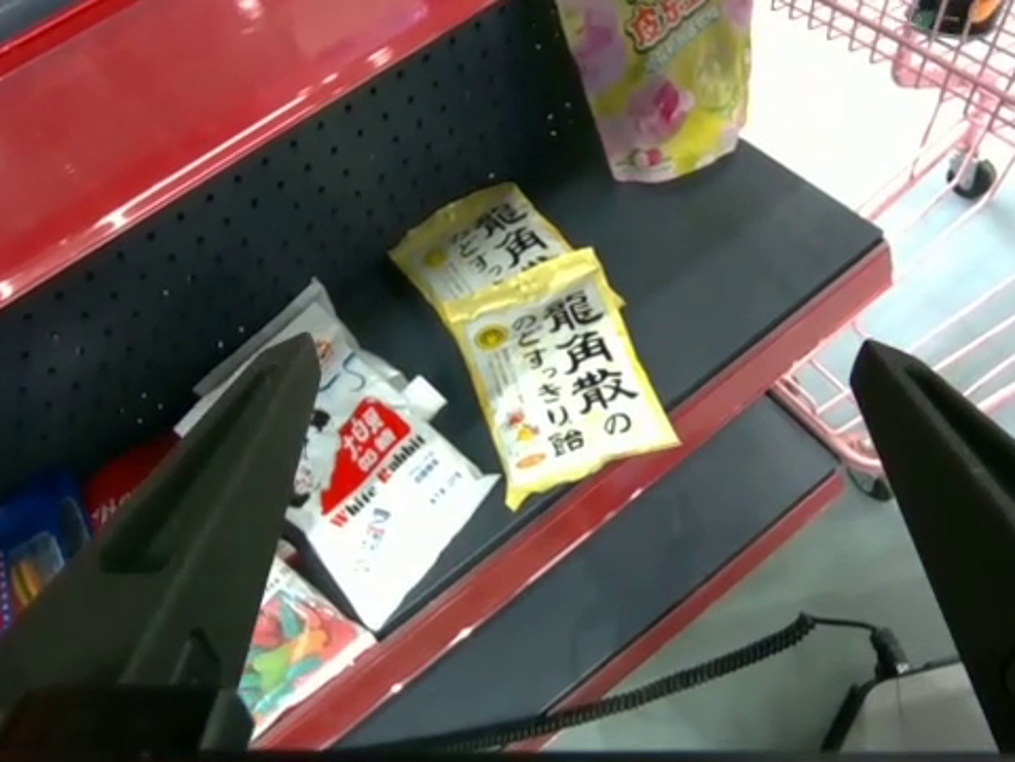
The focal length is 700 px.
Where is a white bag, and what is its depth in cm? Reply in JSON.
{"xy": [360, 477], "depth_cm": 50.9}
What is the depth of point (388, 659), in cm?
49.4
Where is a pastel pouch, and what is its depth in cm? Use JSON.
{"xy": [656, 77], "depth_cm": 57.1}
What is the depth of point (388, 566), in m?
0.498
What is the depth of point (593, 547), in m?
0.890
